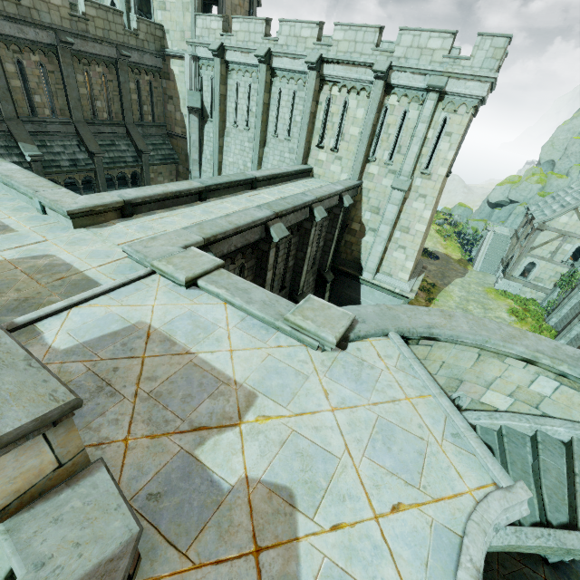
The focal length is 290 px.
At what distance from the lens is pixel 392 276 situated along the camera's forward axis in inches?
690

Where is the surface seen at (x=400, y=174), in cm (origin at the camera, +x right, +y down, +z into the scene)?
(576, -605, 1517)

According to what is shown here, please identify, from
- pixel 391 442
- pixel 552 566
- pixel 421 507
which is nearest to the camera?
pixel 421 507

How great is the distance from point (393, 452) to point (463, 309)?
27.6 metres

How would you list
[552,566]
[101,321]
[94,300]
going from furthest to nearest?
[552,566]
[94,300]
[101,321]

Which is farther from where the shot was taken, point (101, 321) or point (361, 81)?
point (361, 81)

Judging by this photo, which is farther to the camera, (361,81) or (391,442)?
(361,81)

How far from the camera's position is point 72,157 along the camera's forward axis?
55.3ft

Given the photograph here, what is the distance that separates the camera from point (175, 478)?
9.71 feet

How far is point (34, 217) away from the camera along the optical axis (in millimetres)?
7906

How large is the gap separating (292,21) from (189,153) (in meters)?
10.5

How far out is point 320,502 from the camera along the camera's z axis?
2.98m

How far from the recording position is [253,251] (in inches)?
394

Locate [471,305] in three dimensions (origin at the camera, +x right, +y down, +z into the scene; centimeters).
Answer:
(1734, 151, 2767)

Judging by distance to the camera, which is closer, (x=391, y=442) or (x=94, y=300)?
(x=391, y=442)

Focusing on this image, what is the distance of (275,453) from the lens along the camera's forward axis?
332cm

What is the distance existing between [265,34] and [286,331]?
1855 centimetres

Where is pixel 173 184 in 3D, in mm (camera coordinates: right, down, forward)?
(-4157, -3769, 10352)

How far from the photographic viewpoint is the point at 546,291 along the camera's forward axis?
29.1 metres

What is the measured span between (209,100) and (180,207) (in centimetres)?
1361

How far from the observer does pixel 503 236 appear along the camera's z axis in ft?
119

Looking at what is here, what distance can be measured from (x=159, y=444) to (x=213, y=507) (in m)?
0.91

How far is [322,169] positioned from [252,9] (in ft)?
46.1
